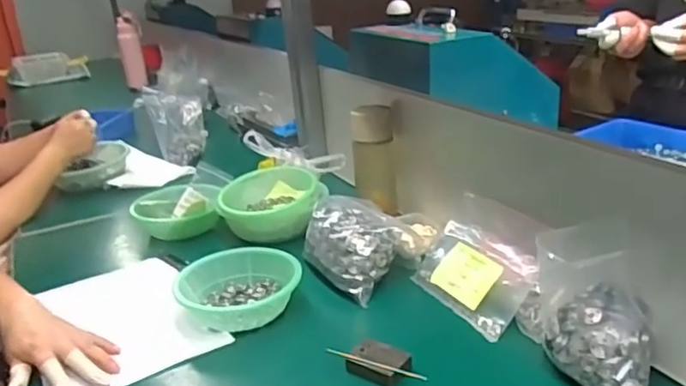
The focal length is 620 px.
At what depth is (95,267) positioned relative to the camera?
1.33m

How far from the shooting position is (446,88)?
43.77 inches

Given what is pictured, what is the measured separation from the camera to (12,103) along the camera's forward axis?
261.2 cm

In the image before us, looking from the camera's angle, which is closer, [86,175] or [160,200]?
[160,200]

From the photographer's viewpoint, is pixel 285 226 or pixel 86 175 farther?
pixel 86 175

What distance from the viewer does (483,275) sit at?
2.571 ft

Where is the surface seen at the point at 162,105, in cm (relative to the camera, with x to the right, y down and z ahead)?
(-44.2, -21.5, 151.7)

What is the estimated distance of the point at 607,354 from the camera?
60.6 cm

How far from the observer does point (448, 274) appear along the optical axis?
83.0cm

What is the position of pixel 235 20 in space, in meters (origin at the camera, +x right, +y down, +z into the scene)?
(-0.455, -0.731, 2.621)

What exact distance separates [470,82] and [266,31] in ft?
2.61

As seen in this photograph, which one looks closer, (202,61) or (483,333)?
(483,333)

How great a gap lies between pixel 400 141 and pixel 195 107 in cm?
76.2

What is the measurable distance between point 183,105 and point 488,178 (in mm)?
958

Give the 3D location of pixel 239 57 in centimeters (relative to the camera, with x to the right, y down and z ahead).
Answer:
(-34.2, -44.7, 204.8)

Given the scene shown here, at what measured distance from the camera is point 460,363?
0.75m

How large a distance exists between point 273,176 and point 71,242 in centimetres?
48.4

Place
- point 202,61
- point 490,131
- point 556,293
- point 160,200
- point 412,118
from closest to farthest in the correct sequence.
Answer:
point 556,293 < point 490,131 < point 412,118 < point 160,200 < point 202,61

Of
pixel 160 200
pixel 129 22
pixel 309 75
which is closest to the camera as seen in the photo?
pixel 160 200

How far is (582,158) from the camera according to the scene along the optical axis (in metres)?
0.74

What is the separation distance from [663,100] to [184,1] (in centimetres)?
205.3

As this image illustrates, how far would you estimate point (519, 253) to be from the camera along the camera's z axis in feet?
2.52

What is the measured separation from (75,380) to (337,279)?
0.34 m
